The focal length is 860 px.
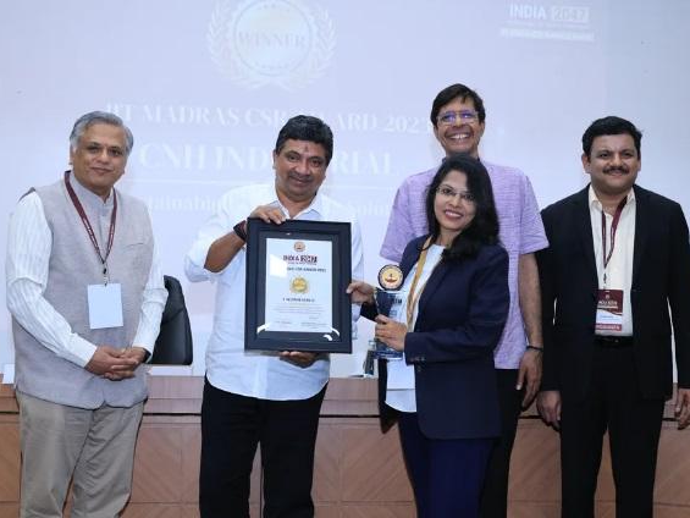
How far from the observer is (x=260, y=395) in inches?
96.9

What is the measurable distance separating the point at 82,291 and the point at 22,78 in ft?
8.31

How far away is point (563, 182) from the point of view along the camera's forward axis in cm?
499

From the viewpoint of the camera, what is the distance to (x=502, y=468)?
8.71 ft

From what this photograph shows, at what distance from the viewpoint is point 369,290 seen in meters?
2.51

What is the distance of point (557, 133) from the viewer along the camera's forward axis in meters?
4.98

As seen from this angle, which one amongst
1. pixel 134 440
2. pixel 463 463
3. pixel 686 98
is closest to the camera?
pixel 463 463

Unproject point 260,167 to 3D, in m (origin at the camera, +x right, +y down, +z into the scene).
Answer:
(-0.46, -0.50, 4.72)

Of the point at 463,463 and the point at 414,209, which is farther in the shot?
the point at 414,209

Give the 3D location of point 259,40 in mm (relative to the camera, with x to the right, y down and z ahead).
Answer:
(-471, -1202, 4733)

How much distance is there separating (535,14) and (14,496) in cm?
373

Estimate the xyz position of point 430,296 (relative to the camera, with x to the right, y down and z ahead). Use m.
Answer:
(0.23, 0.10, 2.33)

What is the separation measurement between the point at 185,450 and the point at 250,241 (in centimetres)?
93

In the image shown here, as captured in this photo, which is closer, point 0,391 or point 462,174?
point 462,174

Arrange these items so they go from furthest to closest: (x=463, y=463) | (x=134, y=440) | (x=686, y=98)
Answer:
(x=686, y=98) → (x=134, y=440) → (x=463, y=463)

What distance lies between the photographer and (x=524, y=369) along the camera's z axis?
2714mm

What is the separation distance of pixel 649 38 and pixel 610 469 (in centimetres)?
303

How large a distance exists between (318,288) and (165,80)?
260 centimetres

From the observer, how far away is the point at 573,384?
2761 millimetres

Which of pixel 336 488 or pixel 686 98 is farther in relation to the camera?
pixel 686 98

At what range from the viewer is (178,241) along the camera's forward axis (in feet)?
15.5

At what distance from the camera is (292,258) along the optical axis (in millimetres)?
2454

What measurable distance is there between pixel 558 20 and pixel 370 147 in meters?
1.32
